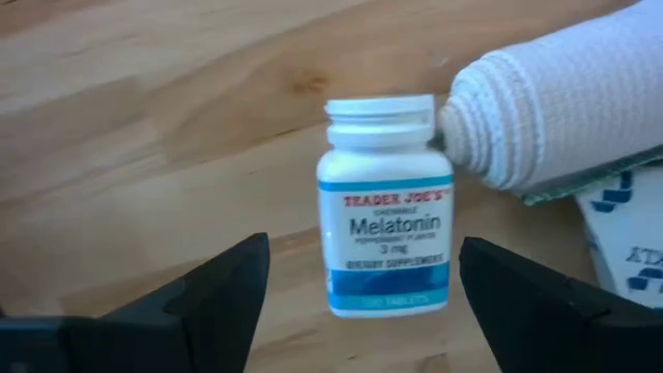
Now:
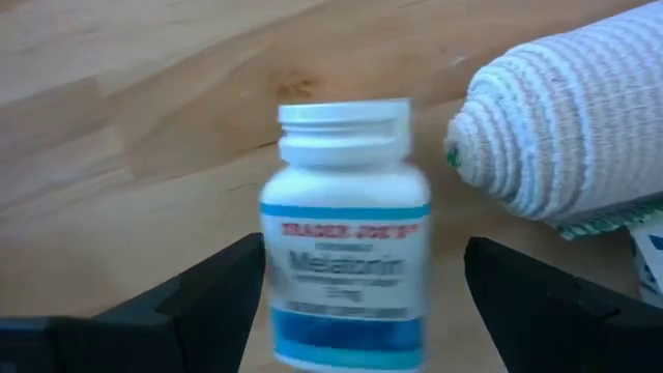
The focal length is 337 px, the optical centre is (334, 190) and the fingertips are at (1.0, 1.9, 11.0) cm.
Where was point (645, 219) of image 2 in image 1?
[586, 187]
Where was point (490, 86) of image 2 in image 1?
[469, 84]
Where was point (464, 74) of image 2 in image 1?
[448, 73]
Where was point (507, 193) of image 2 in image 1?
[481, 169]
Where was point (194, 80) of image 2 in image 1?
[221, 78]
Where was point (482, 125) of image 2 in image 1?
[462, 115]
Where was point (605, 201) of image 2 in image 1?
[554, 173]
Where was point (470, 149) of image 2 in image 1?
[454, 134]
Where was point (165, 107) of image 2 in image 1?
[195, 102]
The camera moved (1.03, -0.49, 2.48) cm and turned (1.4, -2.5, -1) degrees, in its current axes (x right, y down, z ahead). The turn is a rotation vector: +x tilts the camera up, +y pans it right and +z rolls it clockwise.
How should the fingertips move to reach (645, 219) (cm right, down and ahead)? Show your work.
Match in image 1: (586, 187)
Lens distortion: small
With the camera's turn undone = (586, 187) rotated by (-1.4, 2.5, 1) degrees = (610, 200)
Shift in x = 610 − 645 = -35 px
Pixels from centre = 610 − 334 = 276 px
Depth = (focal length × move right − pixels from centre × move ahead) / shift = (337 × 1.03 − 276 × 2.48) / (-35) = (347.11 − 684.48) / (-35) = -337.37 / (-35) = 9.6 cm
Right of the camera = (x − centre x) × depth / focal length = (645 − 334) × 9.6 / 337 = 8.9 cm
Down from the camera = (y − centre y) × depth / focal length = (219 − 190) × 9.6 / 337 = 0.8 cm
Offset = (right, down, depth) − fingertips = (8.9, 0.8, 9.6) − (1.0, 1.9, 11.0) = (7.9, -1.1, -1.4) cm
Would the fingertips close on that exact spot? no
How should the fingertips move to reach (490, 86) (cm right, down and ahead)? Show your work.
Match in image 1: (469, 84)
Lens distortion: small
With the camera's turn undone = (469, 84) rotated by (-1.4, 2.5, 1) degrees = (487, 94)
Shift in y = 94 − 86 = 8 px, too small to triangulate
Estimated depth ≈ 9.1 cm
Right of the camera = (x − centre x) × depth / focal length = (490 − 334) × 9.1 / 337 = 4.2 cm
Down from the camera = (y − centre y) × depth / focal length = (86 − 190) × 9.1 / 337 = -2.8 cm
Offset = (right, down, depth) − fingertips = (4.2, -2.8, 9.1) − (1.0, 1.9, 11.0) = (3.2, -4.7, -1.9) cm
Would the fingertips close on that exact spot? no
